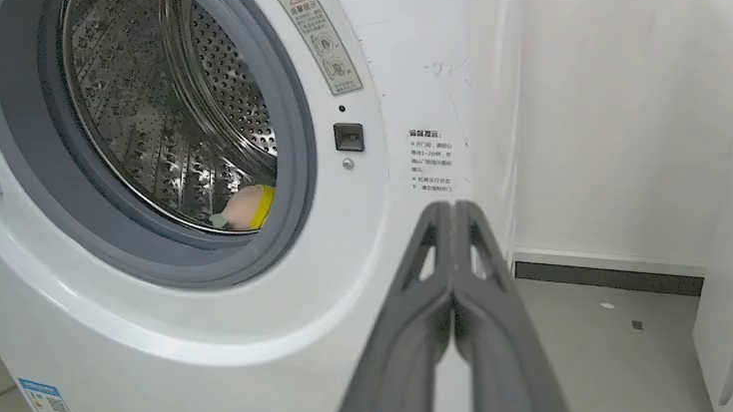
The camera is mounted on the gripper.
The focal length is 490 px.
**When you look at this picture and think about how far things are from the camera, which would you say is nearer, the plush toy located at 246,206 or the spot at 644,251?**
the plush toy located at 246,206

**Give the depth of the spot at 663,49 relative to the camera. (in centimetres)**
68.8 cm

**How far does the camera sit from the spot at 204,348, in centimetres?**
55.3 cm

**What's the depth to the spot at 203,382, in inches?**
22.1 in

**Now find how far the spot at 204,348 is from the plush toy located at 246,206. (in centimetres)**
19.0 cm

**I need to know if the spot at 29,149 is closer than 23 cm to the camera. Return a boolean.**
false

